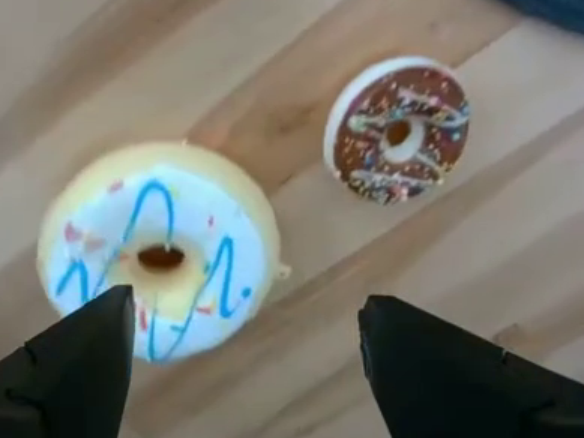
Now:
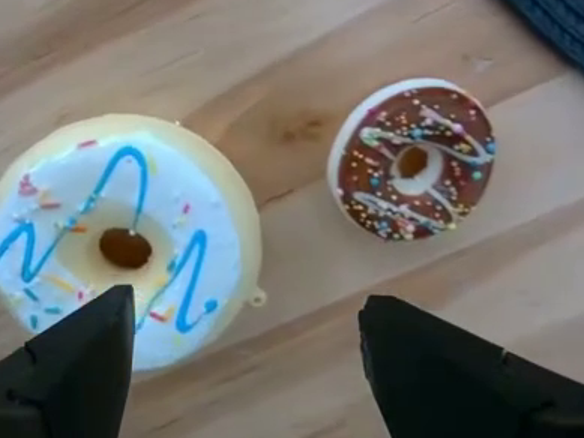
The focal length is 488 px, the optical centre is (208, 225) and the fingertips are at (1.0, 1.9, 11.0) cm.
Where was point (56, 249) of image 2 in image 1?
[107, 277]
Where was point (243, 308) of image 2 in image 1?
[273, 284]
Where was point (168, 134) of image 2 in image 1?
[182, 159]
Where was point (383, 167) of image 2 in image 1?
[373, 145]
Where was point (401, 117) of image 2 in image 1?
[382, 102]
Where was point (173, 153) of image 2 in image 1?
[191, 178]
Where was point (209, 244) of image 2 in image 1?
[236, 245]
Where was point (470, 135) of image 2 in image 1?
[446, 104]
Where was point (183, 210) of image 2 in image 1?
[209, 223]
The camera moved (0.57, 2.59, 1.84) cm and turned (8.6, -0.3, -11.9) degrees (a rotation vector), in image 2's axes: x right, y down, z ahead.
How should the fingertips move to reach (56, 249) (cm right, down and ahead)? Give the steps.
Match in image 1: (107, 277)
Lens distortion: small
Corrected for the turn = (107, 277) rotated by (-8.6, 0.3, 11.9) degrees = (91, 330)
Shift in y = 330 − 249 = 81 px
Pixels from centre = 330 − 225 = 105 px
Depth = (focal length × move down − pixels from centre × move ahead) / shift = (488 × 2.59 − 105 × 1.84) / 81 = (1263.92 − 193.2) / 81 = 1070.72 / 81 = 13.2 cm
Right of the camera = (x − centre x) × depth / focal length = (56 − 208) × 13.2 / 488 = -4.1 cm
Down from the camera = (y − centre y) × depth / focal length = (249 − 225) × 13.2 / 488 = 0.6 cm
From the fingertips = (right, down, depth) − fingertips = (-4.1, 0.6, 13.2) − (1.0, 1.9, 11.0) = (-5.1, -1.3, 2.2) cm
Is that point where the fingertips would close? no
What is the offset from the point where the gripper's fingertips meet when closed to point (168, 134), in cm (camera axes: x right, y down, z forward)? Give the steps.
Match in image 1: (182, 159)
Lens distortion: small
Corrected for the turn = (182, 159) rotated by (-8.6, 0.3, 11.9) degrees = (191, 229)
Shift in y = 229 − 134 = 95 px
Pixels from centre = 229 − 225 = 4 px
Depth = (focal length × move down − pixels from centre × move ahead) / shift = (488 × 2.59 − 4 × 1.84) / 95 = (1263.92 − 7.36) / 95 = 1256.56 / 95 = 13.2 cm
Right of the camera = (x − centre x) × depth / focal length = (168 − 208) × 13.2 / 488 = -1.1 cm
Down from the camera = (y − centre y) × depth / focal length = (134 − 225) × 13.2 / 488 = -2.5 cm
From the fingertips = (right, down, depth) − fingertips = (-1.1, -2.5, 13.2) − (1.0, 1.9, 11.0) = (-2.1, -4.4, 2.2) cm
Is that point where the fingertips would close? no
